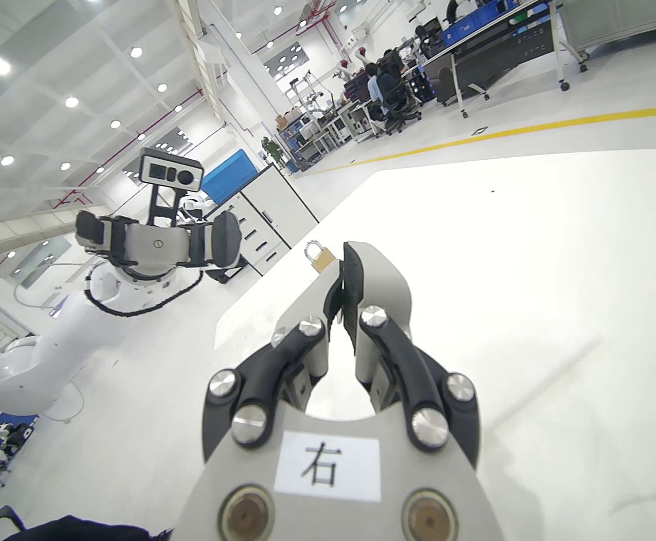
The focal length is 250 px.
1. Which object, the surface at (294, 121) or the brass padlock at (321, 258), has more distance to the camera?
surface at (294, 121)
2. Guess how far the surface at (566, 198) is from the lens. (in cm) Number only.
29.4
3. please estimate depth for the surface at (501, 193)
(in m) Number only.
0.366
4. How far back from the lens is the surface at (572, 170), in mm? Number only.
324
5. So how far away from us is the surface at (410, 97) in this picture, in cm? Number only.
432.4
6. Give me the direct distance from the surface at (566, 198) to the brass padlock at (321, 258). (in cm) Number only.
34.5
